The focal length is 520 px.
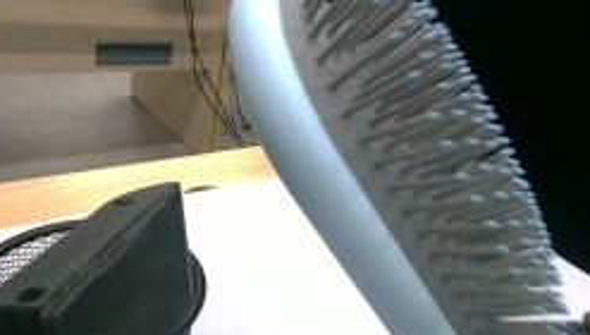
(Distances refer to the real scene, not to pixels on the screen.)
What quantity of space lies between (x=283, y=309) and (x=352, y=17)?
0.941 feet

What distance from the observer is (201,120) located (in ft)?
5.85

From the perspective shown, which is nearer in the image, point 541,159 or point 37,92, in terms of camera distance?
point 541,159

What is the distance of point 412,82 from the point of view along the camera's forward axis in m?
0.11

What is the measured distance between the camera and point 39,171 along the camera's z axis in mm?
1594

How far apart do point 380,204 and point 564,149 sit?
126.7 centimetres

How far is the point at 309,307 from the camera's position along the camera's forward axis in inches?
14.74

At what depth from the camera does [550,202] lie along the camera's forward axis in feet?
4.09

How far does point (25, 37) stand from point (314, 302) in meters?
1.24

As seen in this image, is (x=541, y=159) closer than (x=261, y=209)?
No

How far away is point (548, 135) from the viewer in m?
1.23

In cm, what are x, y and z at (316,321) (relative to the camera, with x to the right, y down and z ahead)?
(1.6, 10.8, 36.3)

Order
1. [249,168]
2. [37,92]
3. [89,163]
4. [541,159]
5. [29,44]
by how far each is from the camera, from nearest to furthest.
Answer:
1. [249,168]
2. [541,159]
3. [29,44]
4. [89,163]
5. [37,92]

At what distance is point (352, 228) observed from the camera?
0.349 ft

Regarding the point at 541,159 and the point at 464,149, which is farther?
the point at 541,159

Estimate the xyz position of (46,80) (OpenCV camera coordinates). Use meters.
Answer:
(-0.948, -0.337, 2.150)

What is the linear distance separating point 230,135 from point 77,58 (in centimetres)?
54.2

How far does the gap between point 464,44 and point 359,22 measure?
1.41 meters

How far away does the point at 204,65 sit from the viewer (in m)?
1.65

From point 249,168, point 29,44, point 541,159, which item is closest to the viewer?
point 249,168

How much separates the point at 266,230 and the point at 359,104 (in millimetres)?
347

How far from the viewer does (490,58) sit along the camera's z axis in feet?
4.41

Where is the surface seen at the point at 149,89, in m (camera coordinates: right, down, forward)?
(-0.533, -0.289, 2.025)
